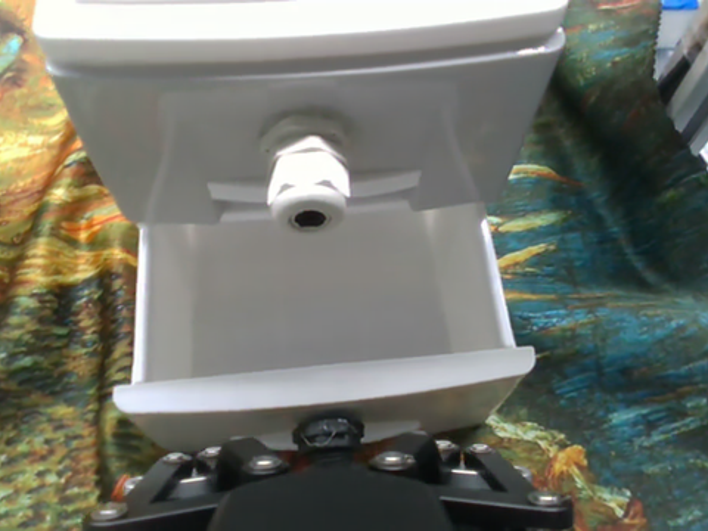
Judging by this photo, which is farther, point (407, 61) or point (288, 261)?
point (288, 261)

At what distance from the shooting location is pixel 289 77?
21.9 cm

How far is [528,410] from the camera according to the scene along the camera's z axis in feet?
1.128

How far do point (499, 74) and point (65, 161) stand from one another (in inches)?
10.48

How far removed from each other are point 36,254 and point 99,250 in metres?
0.031

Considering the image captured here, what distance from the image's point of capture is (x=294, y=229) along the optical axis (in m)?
0.232

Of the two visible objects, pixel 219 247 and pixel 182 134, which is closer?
pixel 182 134

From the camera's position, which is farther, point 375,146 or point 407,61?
point 375,146

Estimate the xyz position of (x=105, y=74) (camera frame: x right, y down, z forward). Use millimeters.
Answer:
(-80, -61, 212)

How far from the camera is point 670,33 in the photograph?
1.460 feet

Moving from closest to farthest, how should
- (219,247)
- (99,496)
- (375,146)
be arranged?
(375,146) < (99,496) < (219,247)

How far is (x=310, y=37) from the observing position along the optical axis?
214 mm

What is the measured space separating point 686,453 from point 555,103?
0.743 ft

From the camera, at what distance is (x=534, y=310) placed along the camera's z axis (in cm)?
36.1

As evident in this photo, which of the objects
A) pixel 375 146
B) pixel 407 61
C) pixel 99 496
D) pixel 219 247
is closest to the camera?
pixel 407 61

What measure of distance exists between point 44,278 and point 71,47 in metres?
0.176

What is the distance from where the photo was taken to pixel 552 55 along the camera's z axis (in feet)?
0.753

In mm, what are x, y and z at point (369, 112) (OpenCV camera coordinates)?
(5, -54, 236)

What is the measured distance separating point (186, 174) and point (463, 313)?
156mm

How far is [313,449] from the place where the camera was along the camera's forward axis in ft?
0.842

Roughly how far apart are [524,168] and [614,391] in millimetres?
148

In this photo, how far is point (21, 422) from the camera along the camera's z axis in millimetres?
321

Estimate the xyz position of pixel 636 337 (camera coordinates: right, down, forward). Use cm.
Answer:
(14.5, 3.7, 34.7)
